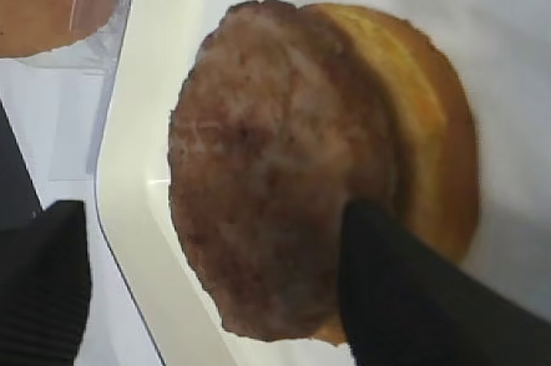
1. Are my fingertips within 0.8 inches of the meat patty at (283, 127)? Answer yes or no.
No.
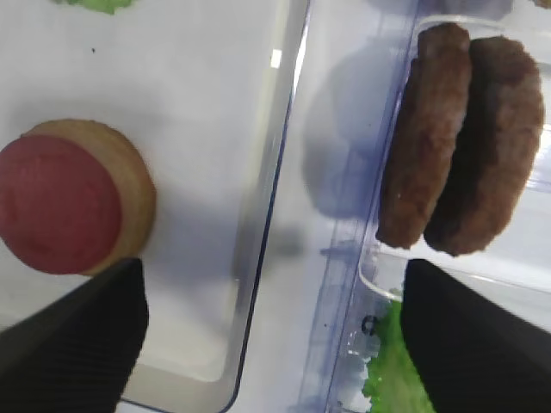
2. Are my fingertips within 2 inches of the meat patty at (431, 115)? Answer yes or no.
No.
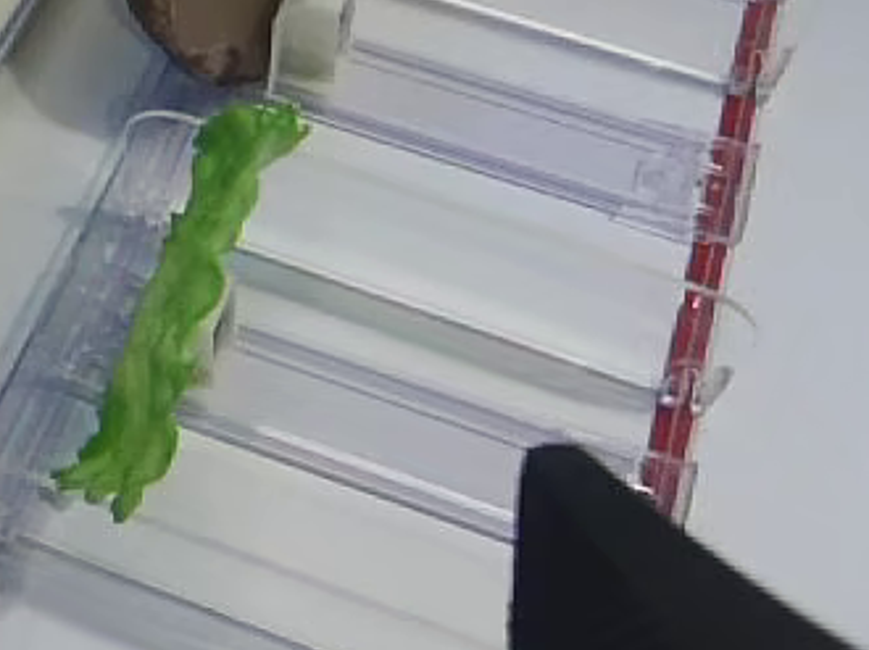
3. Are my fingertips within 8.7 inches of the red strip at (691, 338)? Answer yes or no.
No.
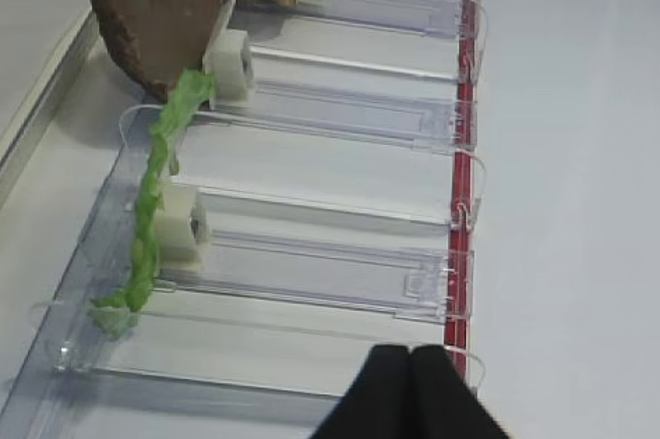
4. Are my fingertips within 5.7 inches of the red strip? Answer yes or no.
No.
